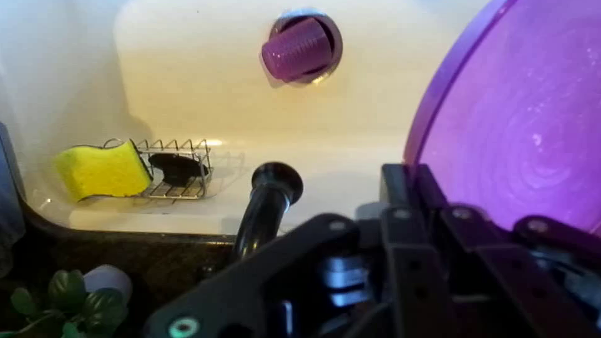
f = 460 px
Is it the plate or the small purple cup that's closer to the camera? the plate
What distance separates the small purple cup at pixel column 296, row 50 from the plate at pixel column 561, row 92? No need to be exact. 51 cm
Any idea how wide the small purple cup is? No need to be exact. 7 cm
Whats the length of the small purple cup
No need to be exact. 10 cm
